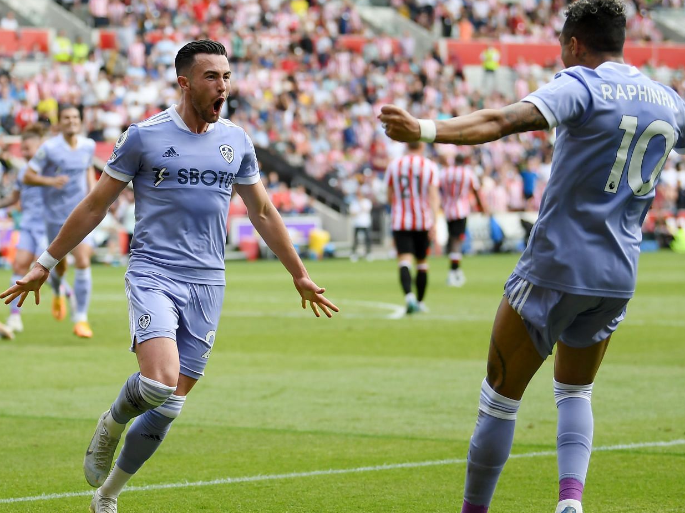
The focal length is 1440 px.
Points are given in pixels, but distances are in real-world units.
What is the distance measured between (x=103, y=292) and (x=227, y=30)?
72.0 ft

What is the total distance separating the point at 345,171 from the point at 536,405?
33.0 m

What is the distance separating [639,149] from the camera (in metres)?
5.52

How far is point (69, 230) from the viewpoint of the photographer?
6.60 meters

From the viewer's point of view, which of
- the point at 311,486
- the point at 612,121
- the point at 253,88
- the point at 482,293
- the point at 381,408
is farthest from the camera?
the point at 253,88

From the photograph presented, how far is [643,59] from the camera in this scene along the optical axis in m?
54.1

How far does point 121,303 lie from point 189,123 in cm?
1567

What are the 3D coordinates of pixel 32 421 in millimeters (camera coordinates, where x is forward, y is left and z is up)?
(10153, 2202, -1176)

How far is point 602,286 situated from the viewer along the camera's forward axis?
5.48 meters

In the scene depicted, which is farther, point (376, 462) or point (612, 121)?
point (376, 462)

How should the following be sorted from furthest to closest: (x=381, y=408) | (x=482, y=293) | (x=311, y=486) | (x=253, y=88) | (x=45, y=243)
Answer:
1. (x=253, y=88)
2. (x=482, y=293)
3. (x=45, y=243)
4. (x=381, y=408)
5. (x=311, y=486)

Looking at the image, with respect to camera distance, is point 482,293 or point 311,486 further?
point 482,293

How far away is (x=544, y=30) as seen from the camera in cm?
5493

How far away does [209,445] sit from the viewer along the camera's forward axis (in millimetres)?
9120

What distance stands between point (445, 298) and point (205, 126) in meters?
16.0

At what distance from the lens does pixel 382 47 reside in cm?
4897

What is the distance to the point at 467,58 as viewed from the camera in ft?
169

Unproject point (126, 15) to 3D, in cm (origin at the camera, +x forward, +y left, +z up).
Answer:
(4413, 663, 739)

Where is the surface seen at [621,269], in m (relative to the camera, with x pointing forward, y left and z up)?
(5.53, -1.06, -0.05)

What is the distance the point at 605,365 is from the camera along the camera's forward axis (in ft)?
44.0

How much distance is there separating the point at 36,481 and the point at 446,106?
40426 millimetres

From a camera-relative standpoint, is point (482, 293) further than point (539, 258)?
Yes

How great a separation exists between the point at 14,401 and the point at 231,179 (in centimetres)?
504
